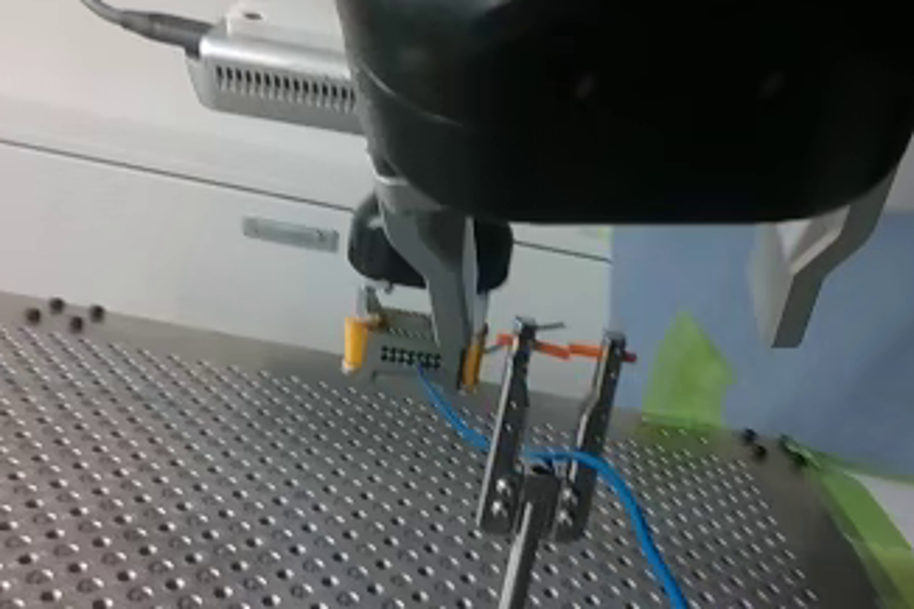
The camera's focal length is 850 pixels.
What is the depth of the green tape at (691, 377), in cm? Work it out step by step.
Physical span ≈ 6.7 cm
Opposite edges: (654, 360), (732, 382)
Span in pixels = sqrt((732 - 654)^2 + (382 - 360)^2) = 81 px
Distance from the camera = focal length * physical span / span in pixels = 850 * 6.7 / 81 = 70.3 cm
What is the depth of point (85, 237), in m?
1.08
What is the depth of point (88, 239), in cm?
107.7
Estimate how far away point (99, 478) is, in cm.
42.0
